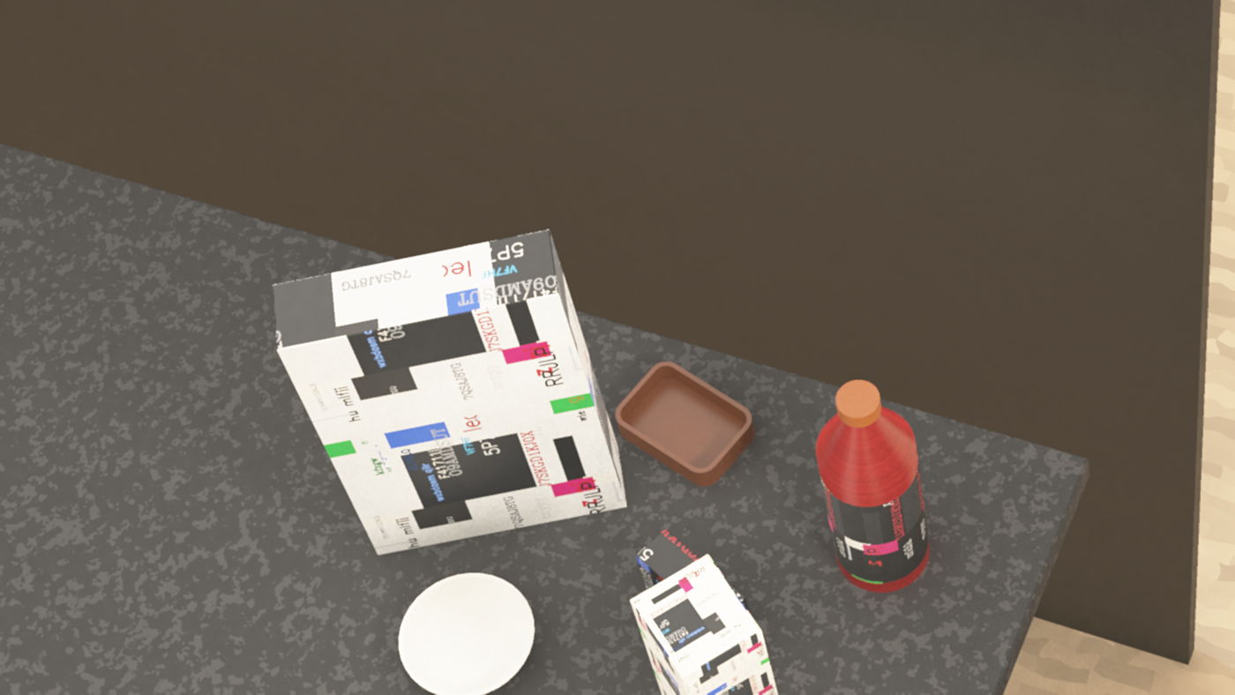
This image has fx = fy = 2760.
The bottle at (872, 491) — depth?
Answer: 6.3 feet
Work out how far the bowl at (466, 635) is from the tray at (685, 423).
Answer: 0.8 feet
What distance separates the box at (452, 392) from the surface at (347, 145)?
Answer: 2.7 feet
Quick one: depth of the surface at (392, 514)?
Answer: 6.8 feet
